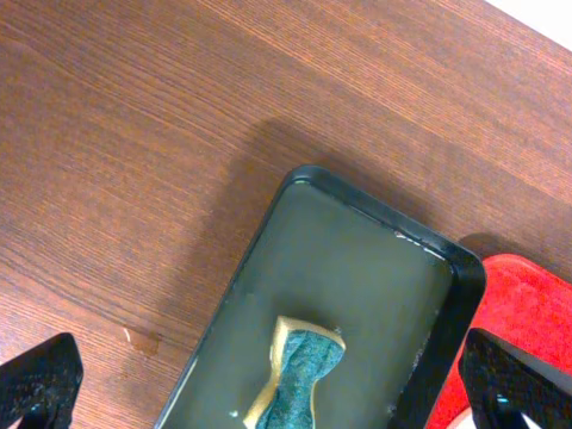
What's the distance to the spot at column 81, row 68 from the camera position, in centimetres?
31.3
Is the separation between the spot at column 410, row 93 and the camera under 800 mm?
yes
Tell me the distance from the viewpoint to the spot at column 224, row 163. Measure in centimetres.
32.8
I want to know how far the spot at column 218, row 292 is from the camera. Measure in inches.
12.6
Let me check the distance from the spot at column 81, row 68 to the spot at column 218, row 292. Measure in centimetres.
21.7
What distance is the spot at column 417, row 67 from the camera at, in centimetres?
36.7
